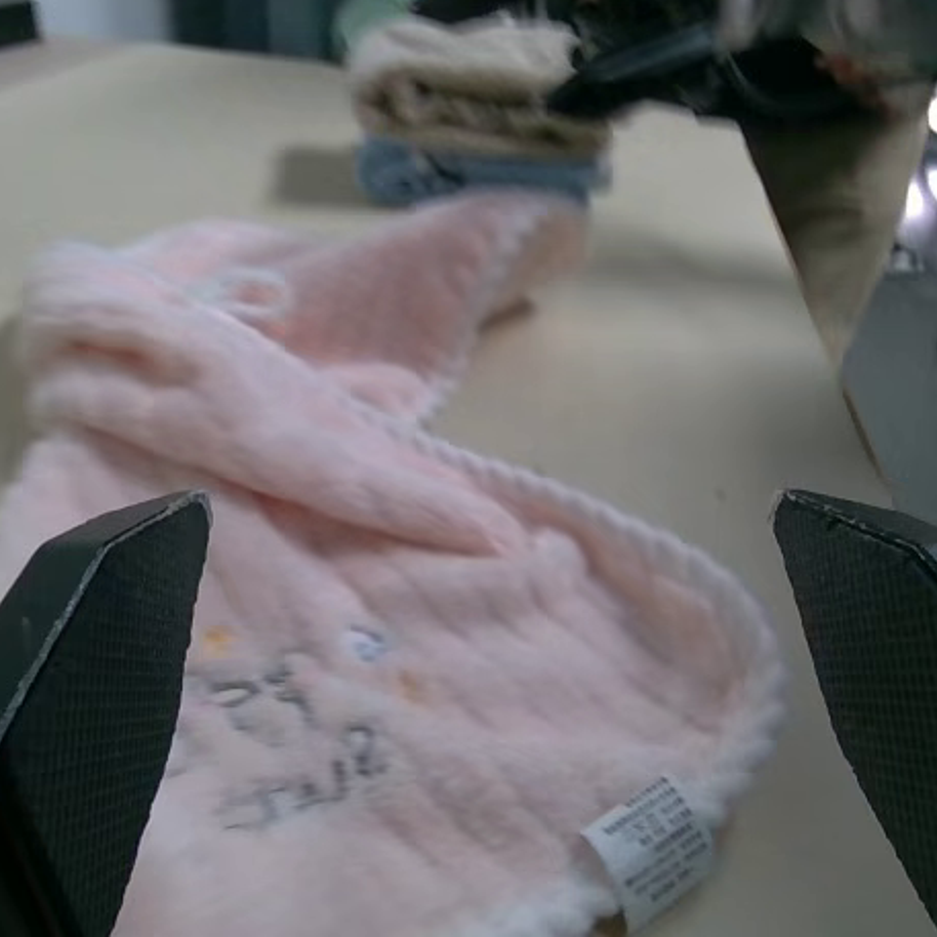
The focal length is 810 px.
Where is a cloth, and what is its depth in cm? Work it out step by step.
Pixel: (400, 173)
Opposite edges: (358, 169), (591, 190)
Size in the image = √((591 - 358)² + (190 - 169)²) = 234 px
True size ≈ 13.3 cm
Distance from the camera = focal length · true size / size in the image = 810 · 13.3 / 234 = 46.0 cm
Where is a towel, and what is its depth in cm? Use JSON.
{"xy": [441, 87], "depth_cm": 42.6}
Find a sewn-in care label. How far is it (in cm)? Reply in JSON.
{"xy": [650, 843], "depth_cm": 15.7}
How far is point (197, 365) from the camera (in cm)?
22.6
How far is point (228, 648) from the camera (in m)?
0.188
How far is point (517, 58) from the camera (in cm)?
42.0
